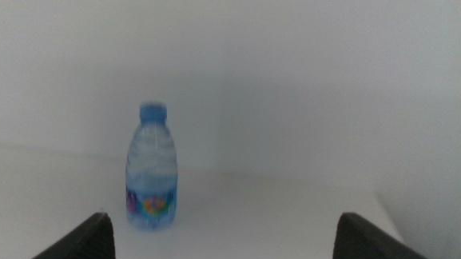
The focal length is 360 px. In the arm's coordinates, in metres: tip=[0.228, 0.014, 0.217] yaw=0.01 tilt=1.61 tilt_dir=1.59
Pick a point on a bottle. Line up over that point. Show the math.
Bottle: pixel (152, 180)
Spot straight below the gripper: below the image
Error right in the image ≈ -0.064 m
Error up in the image ≈ 0.301 m
Image right, in the arm's axes = (cos(yaw), sin(yaw)) = (cos(0.01), sin(0.01)) = (1.000, 0.010)
Image up, in the arm's axes = (-sin(yaw), cos(yaw)) = (-0.010, 1.000)
Move = error right · image right + error up · image up = -0.064 · (1.000, 0.010) + 0.301 · (-0.010, 1.000) = (-0.067, 0.300) m
New position = tip + move = (0.228, 0.014) + (-0.067, 0.300) = (0.161, 0.314) m
Length of the move = √((-0.067)² + 0.300²) = 0.307 m
Lined up before the move (within 0.02 m)? 0.307 ≥ 0.02, so no
